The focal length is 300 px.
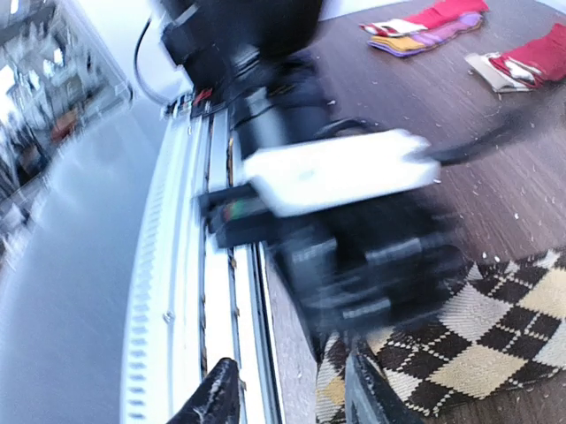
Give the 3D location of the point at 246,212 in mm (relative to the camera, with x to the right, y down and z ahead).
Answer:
(-17, 1, 122)

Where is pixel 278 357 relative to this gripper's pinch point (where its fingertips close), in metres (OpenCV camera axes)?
(-0.008, 0.044, 0.092)

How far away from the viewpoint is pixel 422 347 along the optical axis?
14.7cm

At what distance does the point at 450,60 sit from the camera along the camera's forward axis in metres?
0.330

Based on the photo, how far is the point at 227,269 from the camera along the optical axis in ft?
0.795

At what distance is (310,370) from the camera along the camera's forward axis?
172 mm

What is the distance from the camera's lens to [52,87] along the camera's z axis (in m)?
1.015

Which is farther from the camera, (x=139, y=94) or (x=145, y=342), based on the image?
(x=139, y=94)

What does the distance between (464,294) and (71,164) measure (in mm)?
744

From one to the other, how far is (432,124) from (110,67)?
0.699 metres

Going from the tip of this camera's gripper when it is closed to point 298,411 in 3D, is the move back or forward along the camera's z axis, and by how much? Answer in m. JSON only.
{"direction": "forward", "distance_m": 0.065}

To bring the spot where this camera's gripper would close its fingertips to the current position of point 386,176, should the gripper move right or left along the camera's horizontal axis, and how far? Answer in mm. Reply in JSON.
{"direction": "right", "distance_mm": 22}

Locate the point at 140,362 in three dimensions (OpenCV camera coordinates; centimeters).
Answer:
(-12.1, 12.6, 20.6)

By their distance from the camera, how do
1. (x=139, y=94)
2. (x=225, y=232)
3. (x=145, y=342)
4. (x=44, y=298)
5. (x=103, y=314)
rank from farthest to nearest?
(x=139, y=94) → (x=44, y=298) → (x=103, y=314) → (x=145, y=342) → (x=225, y=232)

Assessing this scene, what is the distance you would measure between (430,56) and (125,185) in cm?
46.9

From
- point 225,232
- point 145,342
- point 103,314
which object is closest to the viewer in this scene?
point 225,232

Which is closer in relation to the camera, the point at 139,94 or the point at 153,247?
the point at 153,247

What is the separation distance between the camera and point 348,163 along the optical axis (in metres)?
0.077

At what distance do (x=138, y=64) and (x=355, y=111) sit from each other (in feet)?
1.804

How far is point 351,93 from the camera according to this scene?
345mm

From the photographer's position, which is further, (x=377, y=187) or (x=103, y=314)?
(x=103, y=314)

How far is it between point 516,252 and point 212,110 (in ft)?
1.389

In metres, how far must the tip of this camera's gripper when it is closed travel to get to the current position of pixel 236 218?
0.063

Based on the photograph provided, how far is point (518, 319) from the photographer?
0.136m

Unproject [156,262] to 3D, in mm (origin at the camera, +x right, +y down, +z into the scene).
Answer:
(-127, 52, 271)

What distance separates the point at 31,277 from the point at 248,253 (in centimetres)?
39.2

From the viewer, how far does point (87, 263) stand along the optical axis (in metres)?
0.311
